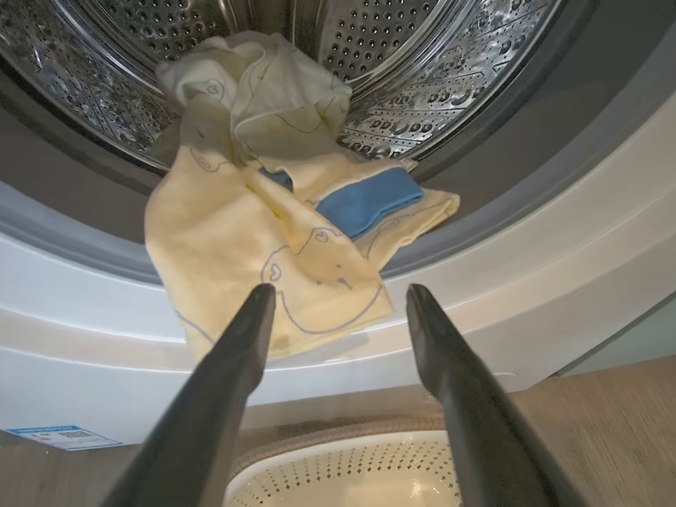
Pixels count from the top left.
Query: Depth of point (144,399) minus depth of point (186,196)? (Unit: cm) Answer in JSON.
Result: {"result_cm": 10.1}
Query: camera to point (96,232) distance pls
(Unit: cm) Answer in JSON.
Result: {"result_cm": 17.0}
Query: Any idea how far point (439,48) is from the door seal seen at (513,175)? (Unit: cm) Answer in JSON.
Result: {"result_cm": 28.1}
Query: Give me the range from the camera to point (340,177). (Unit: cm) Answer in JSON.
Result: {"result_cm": 20.8}
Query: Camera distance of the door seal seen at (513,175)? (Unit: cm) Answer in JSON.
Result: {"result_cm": 16.7}
